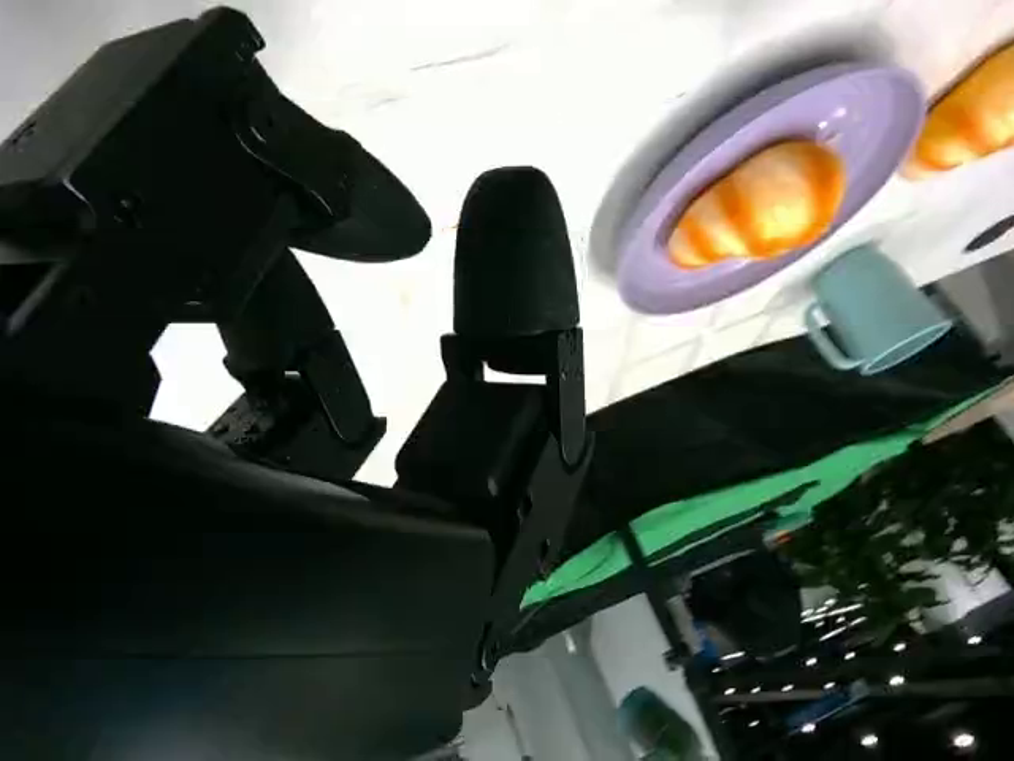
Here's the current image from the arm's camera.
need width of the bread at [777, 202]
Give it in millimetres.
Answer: That'd be about 56mm.
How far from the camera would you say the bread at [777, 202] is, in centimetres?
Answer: Its depth is about 33.5cm.
